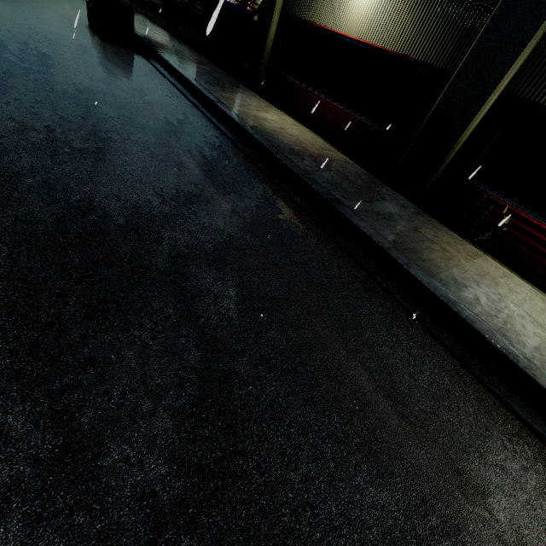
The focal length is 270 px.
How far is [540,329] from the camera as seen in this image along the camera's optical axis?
3969mm

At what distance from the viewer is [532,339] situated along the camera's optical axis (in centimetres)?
369

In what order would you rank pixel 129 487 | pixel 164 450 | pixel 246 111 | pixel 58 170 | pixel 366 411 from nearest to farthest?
pixel 129 487
pixel 164 450
pixel 366 411
pixel 58 170
pixel 246 111

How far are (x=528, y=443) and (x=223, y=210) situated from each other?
441 cm

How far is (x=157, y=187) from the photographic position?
12.9 feet

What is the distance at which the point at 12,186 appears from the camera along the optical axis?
118 inches

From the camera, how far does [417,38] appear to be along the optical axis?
6348 millimetres

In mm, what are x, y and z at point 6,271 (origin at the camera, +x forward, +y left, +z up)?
(2256, 2203, 11)

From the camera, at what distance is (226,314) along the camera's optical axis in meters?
2.67

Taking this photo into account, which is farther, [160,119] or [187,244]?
[160,119]

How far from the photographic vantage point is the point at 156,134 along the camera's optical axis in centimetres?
526

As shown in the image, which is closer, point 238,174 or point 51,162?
point 51,162

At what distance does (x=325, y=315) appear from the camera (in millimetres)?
3115

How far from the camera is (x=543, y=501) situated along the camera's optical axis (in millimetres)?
2320

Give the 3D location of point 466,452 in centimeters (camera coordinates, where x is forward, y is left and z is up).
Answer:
(242, -171, -159)

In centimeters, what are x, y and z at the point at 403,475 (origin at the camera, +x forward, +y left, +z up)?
(210, -100, -156)

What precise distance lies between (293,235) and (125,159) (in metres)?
2.84

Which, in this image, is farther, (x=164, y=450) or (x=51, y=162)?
(x=51, y=162)

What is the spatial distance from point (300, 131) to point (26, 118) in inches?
250

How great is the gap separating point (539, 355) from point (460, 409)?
168 cm

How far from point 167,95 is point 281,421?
27.8ft

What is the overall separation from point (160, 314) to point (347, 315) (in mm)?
2056

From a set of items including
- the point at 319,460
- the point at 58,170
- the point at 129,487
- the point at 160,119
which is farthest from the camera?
the point at 160,119
